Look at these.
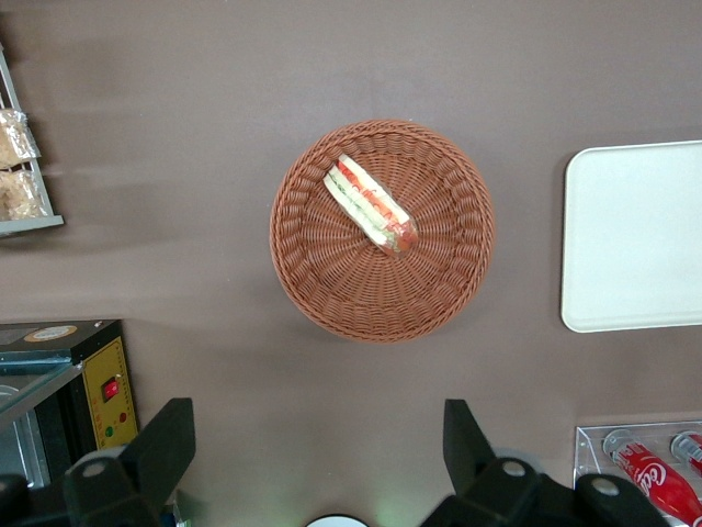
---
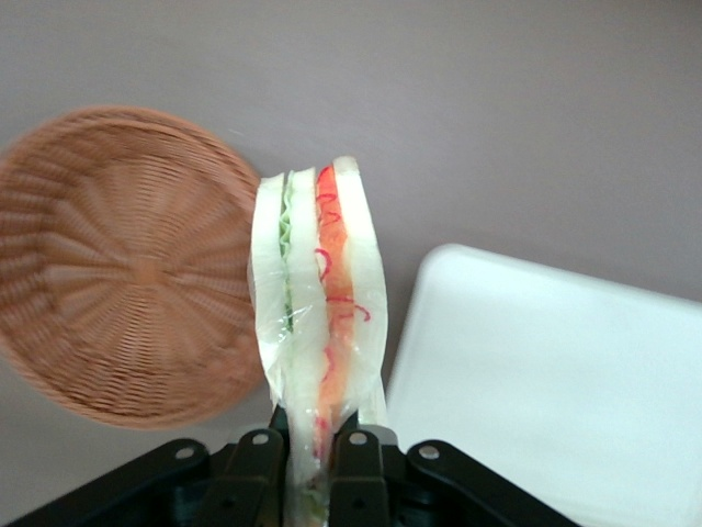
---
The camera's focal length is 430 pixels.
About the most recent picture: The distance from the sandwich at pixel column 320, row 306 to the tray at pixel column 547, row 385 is 15.5 inches.
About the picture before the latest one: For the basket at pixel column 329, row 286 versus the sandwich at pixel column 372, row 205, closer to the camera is the sandwich.
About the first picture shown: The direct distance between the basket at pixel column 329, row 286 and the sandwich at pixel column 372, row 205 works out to 6.4 inches.
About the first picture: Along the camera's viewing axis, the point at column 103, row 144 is 23.0 inches out.
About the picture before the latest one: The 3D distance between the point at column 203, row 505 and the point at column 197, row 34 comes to 28.4 inches.
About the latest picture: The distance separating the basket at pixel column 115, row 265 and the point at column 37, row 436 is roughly 8.7 inches.
